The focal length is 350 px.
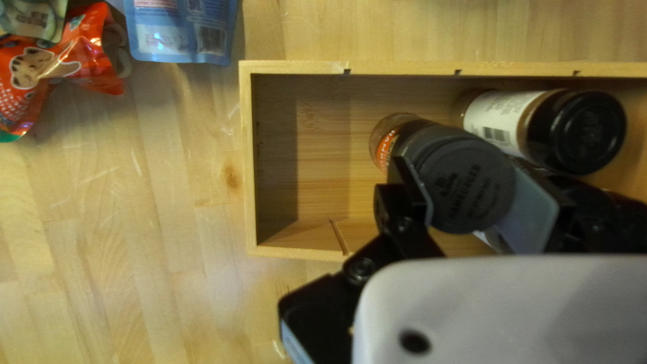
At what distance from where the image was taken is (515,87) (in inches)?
10.26

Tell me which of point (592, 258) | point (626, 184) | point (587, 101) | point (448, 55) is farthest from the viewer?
point (448, 55)

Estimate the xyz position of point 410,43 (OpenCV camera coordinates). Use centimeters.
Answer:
(7.3, -10.3, 27.4)

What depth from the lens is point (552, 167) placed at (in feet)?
0.662

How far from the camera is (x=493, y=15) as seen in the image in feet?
0.910

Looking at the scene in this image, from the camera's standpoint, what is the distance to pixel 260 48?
26.1cm

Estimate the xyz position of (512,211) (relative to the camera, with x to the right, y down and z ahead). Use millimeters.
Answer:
(84, 15, 151)

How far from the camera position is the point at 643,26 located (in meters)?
0.296

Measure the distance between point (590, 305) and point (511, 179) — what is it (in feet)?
0.276

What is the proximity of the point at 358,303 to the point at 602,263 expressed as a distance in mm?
61

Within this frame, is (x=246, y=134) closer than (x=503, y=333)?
No

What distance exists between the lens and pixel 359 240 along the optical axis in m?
0.251

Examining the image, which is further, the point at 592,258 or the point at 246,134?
the point at 246,134

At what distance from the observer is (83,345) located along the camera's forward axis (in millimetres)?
300

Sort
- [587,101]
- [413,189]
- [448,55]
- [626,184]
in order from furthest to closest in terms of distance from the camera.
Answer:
[448,55] → [626,184] → [587,101] → [413,189]

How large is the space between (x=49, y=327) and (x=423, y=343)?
1.117ft

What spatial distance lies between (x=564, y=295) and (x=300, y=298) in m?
0.066

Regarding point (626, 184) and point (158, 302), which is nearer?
point (626, 184)

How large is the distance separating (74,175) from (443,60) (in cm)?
29.8

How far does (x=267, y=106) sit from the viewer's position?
0.264 metres

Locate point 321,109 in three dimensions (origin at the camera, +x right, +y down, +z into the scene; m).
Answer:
(0.004, -0.051, 0.269)

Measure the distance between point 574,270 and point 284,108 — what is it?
0.699ft

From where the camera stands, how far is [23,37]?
0.717 ft
